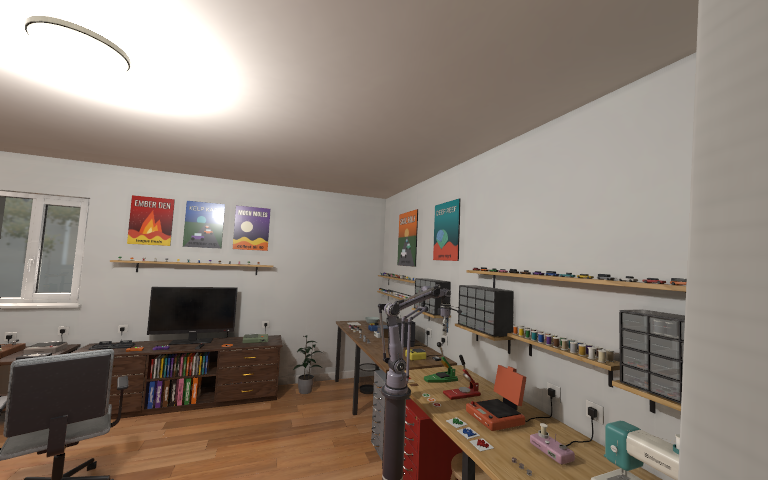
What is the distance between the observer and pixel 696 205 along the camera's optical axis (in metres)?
0.095

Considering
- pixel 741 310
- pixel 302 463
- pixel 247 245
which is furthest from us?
pixel 247 245

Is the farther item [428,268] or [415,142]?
[428,268]

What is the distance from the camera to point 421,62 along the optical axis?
1.368 m

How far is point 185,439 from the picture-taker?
2.603 m

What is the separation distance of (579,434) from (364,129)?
2181 millimetres

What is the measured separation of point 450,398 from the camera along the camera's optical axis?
186.4cm

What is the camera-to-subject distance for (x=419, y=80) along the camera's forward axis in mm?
1504

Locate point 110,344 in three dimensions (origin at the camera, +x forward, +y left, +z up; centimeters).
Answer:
(308.6, 281.3, -107.5)

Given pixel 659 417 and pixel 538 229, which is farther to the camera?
pixel 538 229

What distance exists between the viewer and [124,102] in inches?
73.56

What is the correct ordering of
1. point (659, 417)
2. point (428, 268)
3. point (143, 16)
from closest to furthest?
point (143, 16) → point (659, 417) → point (428, 268)

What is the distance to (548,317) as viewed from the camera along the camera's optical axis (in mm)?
1782

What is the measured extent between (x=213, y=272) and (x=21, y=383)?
196.0 cm

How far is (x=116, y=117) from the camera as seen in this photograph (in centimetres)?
208.8

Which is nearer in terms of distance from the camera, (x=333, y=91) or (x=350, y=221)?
(x=333, y=91)

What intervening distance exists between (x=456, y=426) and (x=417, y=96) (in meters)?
1.771

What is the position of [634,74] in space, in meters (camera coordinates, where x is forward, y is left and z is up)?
(1.384, -1.156, 0.764)

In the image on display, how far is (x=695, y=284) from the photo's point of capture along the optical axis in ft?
0.300

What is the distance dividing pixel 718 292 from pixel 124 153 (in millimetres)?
3886

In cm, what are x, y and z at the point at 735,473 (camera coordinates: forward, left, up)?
(7.4, -8.7, -5.8)

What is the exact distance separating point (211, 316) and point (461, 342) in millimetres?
2764

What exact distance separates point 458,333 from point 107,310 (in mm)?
3654
